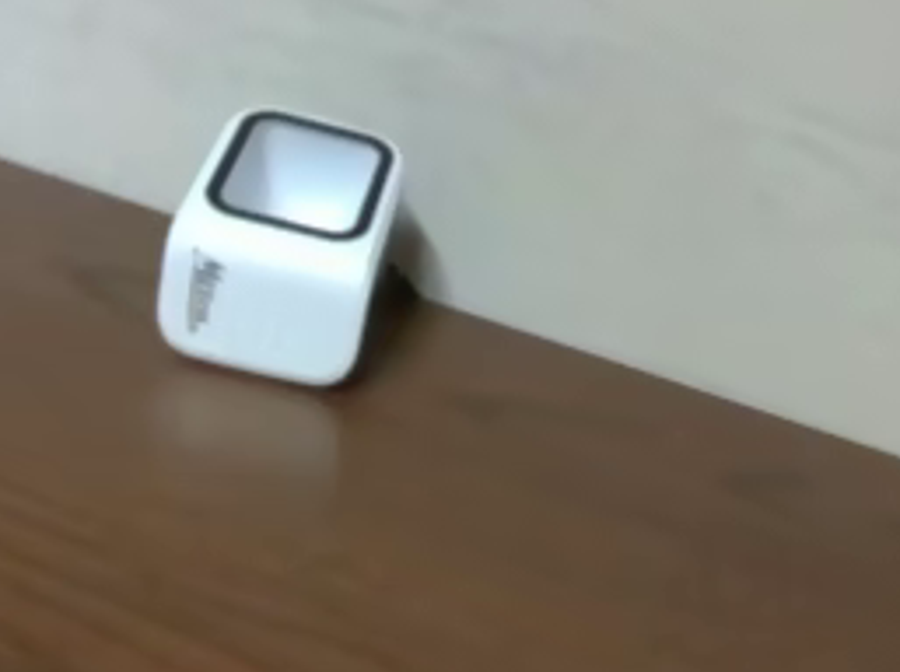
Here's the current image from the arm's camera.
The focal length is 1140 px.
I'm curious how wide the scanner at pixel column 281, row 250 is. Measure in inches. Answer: 3.6 inches.
